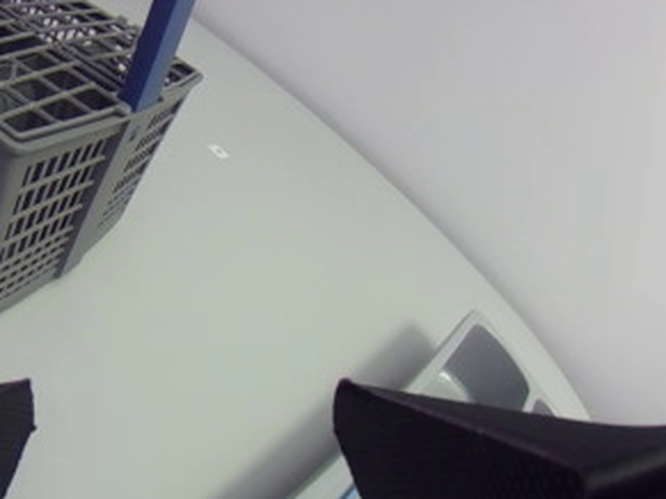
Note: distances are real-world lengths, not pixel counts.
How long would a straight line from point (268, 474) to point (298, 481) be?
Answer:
2.0 cm
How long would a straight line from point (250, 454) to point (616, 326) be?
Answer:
57.3 cm
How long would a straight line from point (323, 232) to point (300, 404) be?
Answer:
20.1 cm
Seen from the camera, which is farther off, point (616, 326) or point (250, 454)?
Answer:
point (616, 326)
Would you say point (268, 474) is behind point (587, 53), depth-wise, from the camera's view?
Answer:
no
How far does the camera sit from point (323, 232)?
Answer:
48.3 cm
